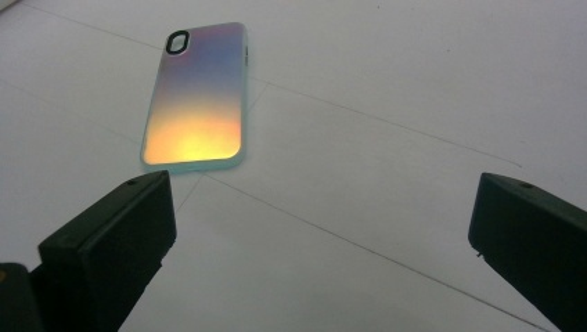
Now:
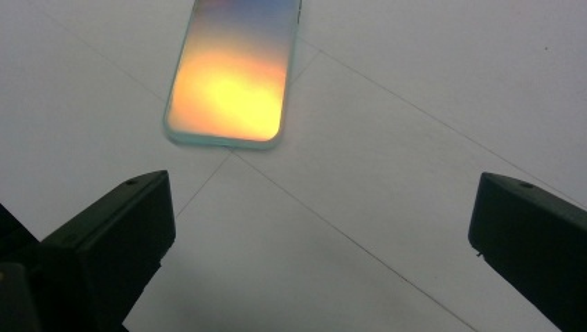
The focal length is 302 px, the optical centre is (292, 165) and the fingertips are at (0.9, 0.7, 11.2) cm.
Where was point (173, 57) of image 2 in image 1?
[145, 109]
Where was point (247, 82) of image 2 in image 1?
[209, 115]
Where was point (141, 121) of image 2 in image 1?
[121, 162]
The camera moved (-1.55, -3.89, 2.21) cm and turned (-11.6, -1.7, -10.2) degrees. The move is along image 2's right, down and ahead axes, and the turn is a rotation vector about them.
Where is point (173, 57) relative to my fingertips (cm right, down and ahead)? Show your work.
In image 1: (145, 109)
Lens distortion: small
Corrected for the turn = (145, 109) rotated by (11.6, 1.7, 10.2) degrees = (165, 17)
Disparity in y = 17 - 57 = -40 px
Pixels from centre = 17 - 165 = -148 px
Depth = (focal length * move down - pixels from centre * move ahead) / disparity = (302 * (-3.89) - (-148) * 2.21) / (-40) = (-1174.78 - (-327.08)) / (-40) = -847.7 / (-40) = 21.2 cm
Right of the camera = (x - centre x) * depth / focal length = (173 - 292) * 21.2 / 302 = -8.4 cm
Down from the camera = (y - centre y) * depth / focal length = (57 - 165) * 21.2 / 302 = -7.6 cm
From the fingertips = (right, down, depth) - fingertips = (-8.4, -7.6, 21.2) - (0.9, 0.7, 11.2) = (-9.3, -8.3, 10.0) cm
Between the fingers? no
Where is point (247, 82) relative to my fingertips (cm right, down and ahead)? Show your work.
In image 1: (209, 115)
Lens distortion: small
Corrected for the turn = (209, 115) rotated by (11.6, 1.7, 10.2) degrees = (230, 36)
Disparity in y = 36 - 82 = -46 px
Pixels from centre = 36 - 165 = -129 px
Depth = (focal length * move down - pixels from centre * move ahead) / disparity = (302 * (-3.89) - (-129) * 2.21) / (-46) = (-1174.78 - (-285.09)) / (-46) = -889.69 / (-46) = 19.3 cm
Right of the camera = (x - centre x) * depth / focal length = (247 - 292) * 19.3 / 302 = -2.9 cm
Down from the camera = (y - centre y) * depth / focal length = (82 - 165) * 19.3 / 302 = -5.3 cm
From the fingertips = (right, down, depth) - fingertips = (-2.9, -5.3, 19.3) - (0.9, 0.7, 11.2) = (-3.8, -6.0, 8.1) cm
Between the fingers? no
